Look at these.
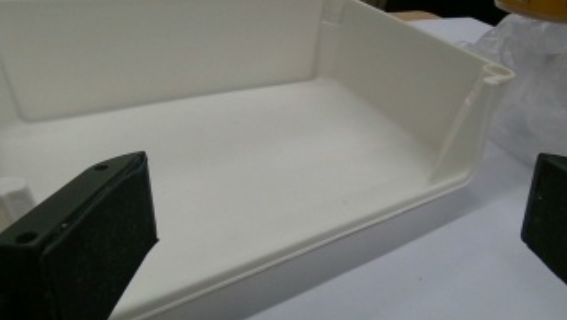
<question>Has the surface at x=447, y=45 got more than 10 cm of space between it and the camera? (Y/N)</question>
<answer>Y</answer>
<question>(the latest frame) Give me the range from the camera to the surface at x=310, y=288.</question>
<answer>19.2 cm</answer>
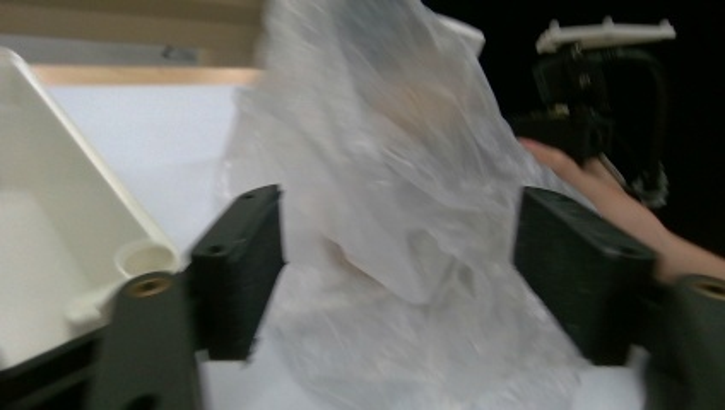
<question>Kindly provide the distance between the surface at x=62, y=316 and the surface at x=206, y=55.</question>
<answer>221.3 cm</answer>
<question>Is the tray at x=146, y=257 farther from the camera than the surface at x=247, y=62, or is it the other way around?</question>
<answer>the surface at x=247, y=62</answer>
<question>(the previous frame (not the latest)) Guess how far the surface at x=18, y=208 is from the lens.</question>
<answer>11.4 cm</answer>
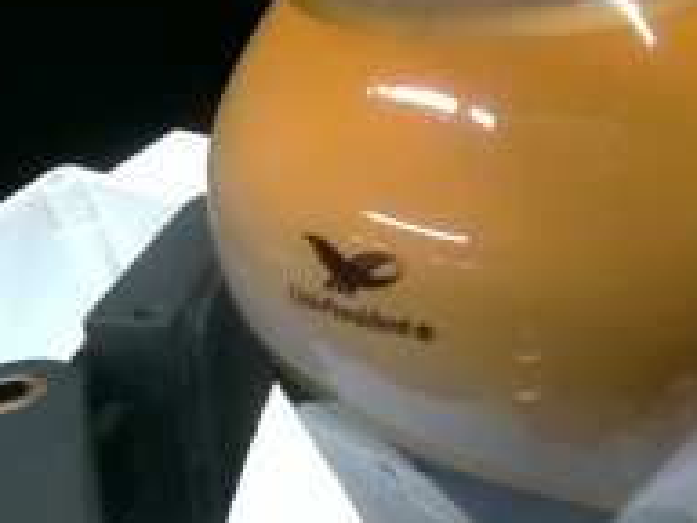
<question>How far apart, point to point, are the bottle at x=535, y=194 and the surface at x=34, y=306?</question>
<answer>38.0 cm</answer>
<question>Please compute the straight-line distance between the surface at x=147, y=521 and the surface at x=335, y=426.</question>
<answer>2.2 cm</answer>
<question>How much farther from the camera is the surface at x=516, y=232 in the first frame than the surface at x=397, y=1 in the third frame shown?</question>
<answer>16.8 cm</answer>
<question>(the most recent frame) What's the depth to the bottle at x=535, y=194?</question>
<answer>5.8 cm</answer>
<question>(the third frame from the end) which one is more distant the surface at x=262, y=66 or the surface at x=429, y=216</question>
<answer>the surface at x=262, y=66</answer>
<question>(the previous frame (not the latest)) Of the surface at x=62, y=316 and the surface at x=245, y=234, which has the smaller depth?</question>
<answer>the surface at x=245, y=234</answer>
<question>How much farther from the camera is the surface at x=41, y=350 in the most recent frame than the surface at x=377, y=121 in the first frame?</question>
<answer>8.6 cm</answer>
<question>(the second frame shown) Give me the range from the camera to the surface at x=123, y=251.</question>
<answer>12.0 cm</answer>
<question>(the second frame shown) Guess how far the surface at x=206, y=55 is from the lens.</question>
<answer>206.4 cm</answer>
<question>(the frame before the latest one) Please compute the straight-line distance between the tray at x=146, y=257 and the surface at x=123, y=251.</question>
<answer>0.7 cm</answer>
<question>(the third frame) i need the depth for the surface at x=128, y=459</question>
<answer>7.9 cm</answer>
